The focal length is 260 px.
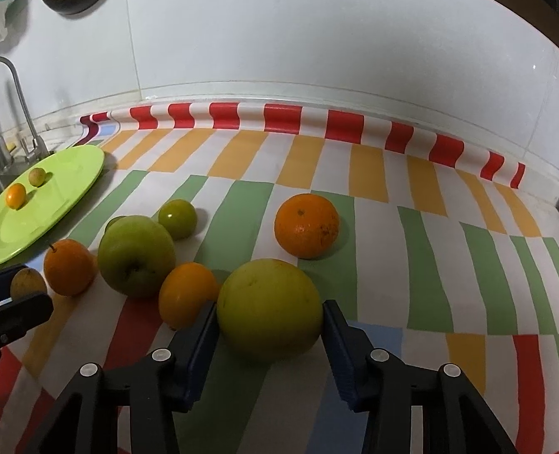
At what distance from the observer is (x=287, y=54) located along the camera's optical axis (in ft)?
0.840

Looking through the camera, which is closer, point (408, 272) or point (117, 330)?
point (117, 330)

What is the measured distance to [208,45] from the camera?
0.258m

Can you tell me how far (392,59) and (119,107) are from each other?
39.0cm

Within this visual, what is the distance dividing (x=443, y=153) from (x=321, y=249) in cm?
23.5

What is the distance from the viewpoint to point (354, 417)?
0.098 meters

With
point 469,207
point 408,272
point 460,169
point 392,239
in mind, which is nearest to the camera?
point 408,272

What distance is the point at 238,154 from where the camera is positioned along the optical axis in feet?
0.878

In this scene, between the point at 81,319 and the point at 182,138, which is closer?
the point at 81,319

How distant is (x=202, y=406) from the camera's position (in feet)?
0.330

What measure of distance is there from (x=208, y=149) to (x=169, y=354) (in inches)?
9.69

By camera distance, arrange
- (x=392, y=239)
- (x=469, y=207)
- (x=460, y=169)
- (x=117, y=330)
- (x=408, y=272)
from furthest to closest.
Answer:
(x=460, y=169), (x=469, y=207), (x=392, y=239), (x=408, y=272), (x=117, y=330)

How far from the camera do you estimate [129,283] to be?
0.406 feet

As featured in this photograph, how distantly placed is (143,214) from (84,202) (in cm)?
8.9

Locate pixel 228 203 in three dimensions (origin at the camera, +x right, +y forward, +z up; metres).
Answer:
(-0.042, 0.208, 0.019)

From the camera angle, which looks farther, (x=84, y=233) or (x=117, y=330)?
(x=84, y=233)

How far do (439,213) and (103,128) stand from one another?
0.502 meters

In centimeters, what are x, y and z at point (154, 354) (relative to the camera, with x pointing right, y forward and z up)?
(-4.2, 7.2, -4.3)

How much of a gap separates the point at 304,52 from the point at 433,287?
0.901 feet

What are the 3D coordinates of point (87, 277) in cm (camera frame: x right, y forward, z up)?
(-13.2, 13.9, -3.4)

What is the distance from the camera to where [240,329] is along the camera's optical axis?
3.71 inches

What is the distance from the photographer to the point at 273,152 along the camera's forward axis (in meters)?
0.270

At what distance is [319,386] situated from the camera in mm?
111
